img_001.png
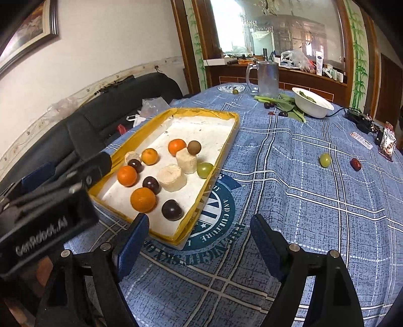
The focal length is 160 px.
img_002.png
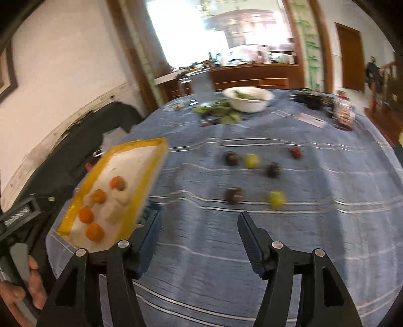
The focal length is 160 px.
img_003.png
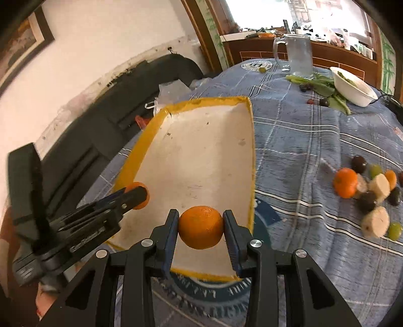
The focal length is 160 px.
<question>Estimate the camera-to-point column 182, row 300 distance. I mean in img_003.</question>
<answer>123 millimetres</answer>
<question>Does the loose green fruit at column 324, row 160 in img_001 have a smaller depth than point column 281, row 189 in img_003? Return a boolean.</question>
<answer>False</answer>
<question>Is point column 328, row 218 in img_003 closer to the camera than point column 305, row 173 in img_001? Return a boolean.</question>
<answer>True</answer>
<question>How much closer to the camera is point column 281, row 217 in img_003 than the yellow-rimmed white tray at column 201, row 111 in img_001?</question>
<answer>204 millimetres</answer>
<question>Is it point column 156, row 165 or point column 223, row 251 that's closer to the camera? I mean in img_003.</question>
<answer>Point column 223, row 251</answer>
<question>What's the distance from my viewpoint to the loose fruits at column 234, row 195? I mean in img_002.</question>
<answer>210 millimetres</answer>
